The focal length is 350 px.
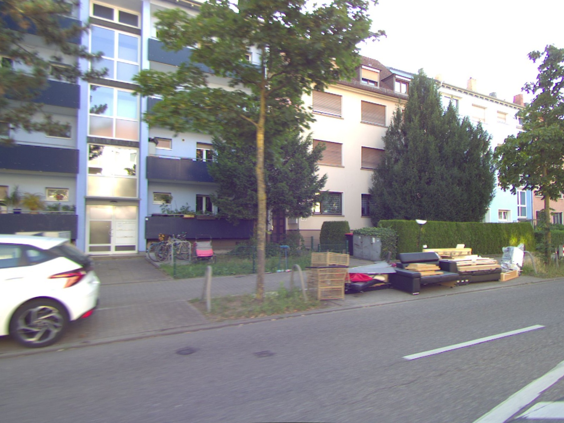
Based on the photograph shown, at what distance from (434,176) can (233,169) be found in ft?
37.3

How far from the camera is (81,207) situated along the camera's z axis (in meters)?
15.6

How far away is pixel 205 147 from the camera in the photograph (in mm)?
19472

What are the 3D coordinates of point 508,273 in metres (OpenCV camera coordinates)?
(7.22, 1.88, 10.75)

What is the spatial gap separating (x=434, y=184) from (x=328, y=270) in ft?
42.3

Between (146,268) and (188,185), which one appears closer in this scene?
(146,268)

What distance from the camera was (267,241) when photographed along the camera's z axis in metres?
16.0

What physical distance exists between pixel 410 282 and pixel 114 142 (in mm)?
15054

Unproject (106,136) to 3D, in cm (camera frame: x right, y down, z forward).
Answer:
(-840, -345, 1705)

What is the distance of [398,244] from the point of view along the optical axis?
14.7 m

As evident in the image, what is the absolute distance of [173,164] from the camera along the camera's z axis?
681 inches

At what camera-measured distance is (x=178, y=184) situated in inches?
728

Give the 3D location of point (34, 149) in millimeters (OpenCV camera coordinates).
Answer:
(-10243, -2472, 14847)

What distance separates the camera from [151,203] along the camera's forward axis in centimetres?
1785

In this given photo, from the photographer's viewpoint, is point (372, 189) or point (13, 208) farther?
point (372, 189)

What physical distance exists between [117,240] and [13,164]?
5041 mm

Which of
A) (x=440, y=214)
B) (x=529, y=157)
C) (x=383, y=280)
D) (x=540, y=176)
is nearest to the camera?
(x=383, y=280)

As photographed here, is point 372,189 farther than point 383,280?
Yes

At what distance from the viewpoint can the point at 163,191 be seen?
60.5 ft

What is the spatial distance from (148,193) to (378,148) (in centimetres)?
1495

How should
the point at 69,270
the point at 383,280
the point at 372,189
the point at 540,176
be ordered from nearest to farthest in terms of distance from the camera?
the point at 69,270 → the point at 383,280 → the point at 540,176 → the point at 372,189

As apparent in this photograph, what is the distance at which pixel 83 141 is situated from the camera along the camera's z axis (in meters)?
16.1

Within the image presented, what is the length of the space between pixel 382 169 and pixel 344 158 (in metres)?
2.55
